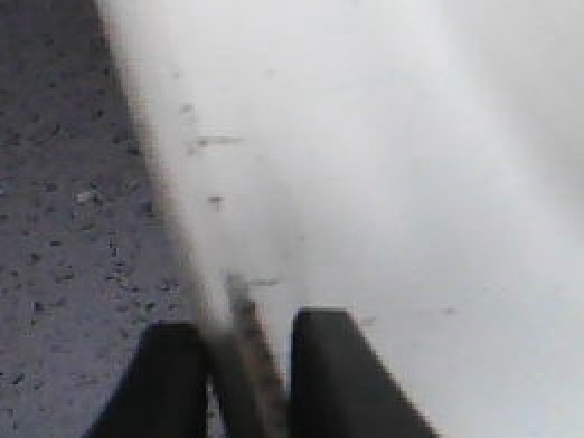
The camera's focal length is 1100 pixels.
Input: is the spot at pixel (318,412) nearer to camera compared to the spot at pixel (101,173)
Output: yes
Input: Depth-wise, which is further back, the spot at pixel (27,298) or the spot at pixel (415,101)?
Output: the spot at pixel (27,298)
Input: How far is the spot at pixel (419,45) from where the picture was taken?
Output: 13.4 centimeters
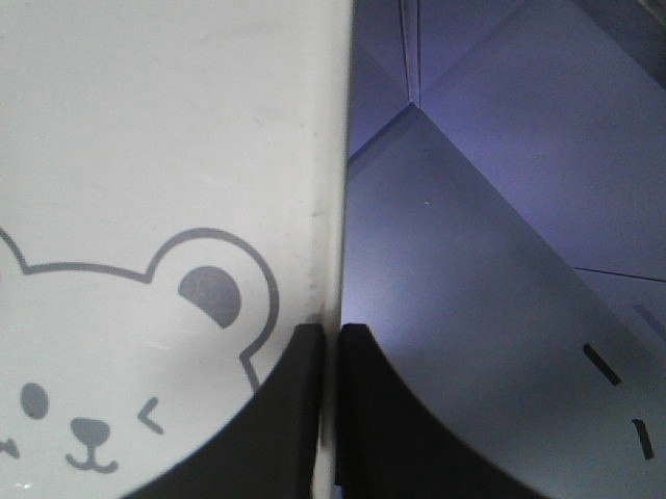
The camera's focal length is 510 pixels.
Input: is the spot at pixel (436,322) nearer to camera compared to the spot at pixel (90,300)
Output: no
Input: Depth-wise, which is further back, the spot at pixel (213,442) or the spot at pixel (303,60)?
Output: the spot at pixel (303,60)
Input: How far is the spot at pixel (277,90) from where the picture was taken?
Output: 13.2 centimeters
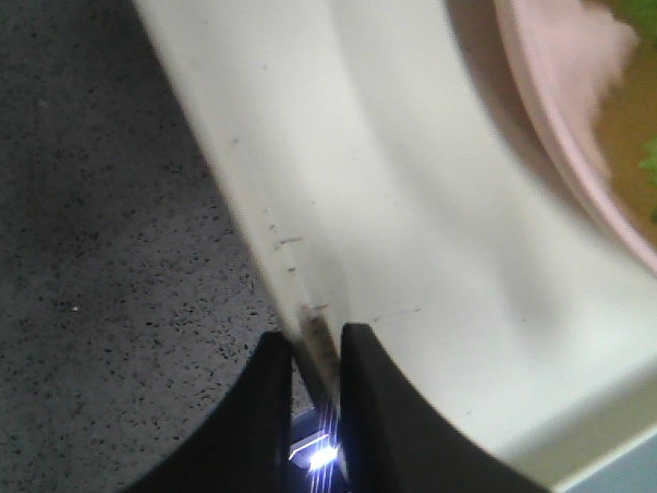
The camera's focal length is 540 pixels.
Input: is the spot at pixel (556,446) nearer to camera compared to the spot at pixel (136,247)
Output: yes
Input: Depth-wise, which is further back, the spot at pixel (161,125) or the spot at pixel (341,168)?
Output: the spot at pixel (161,125)
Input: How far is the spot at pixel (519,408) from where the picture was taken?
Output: 14.6 centimeters
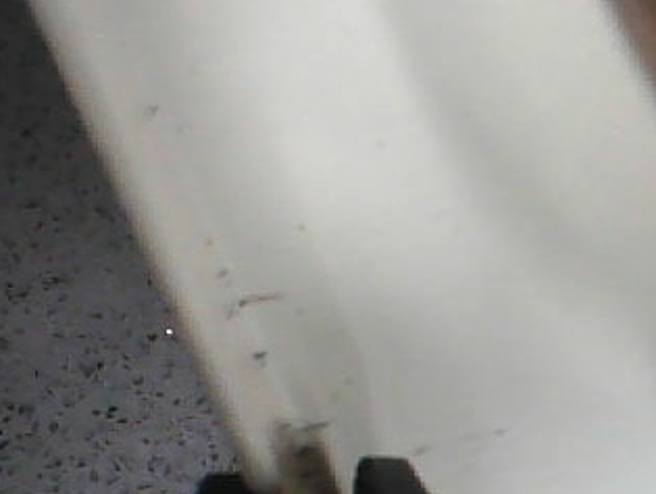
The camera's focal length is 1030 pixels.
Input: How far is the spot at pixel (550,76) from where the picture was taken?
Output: 13.5 centimeters
